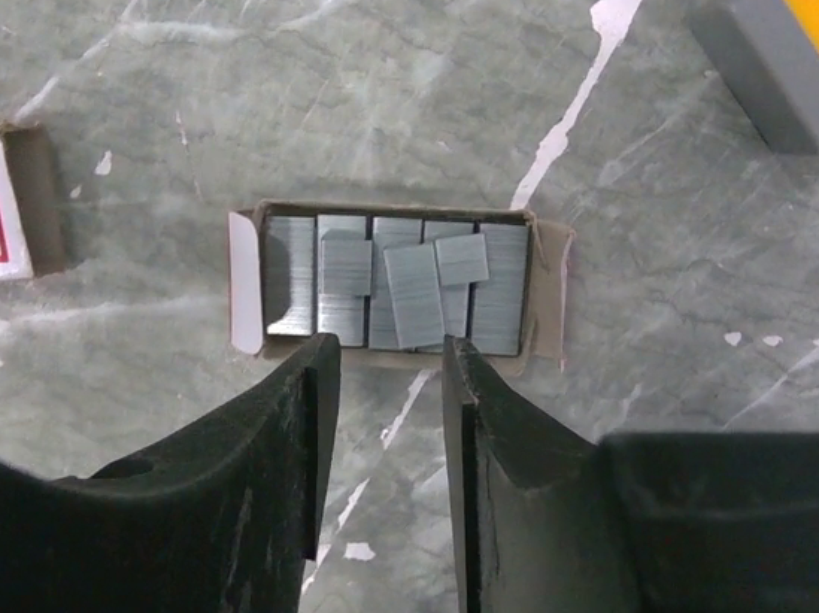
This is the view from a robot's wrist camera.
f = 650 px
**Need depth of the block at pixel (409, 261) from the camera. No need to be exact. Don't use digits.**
Sixteen centimetres

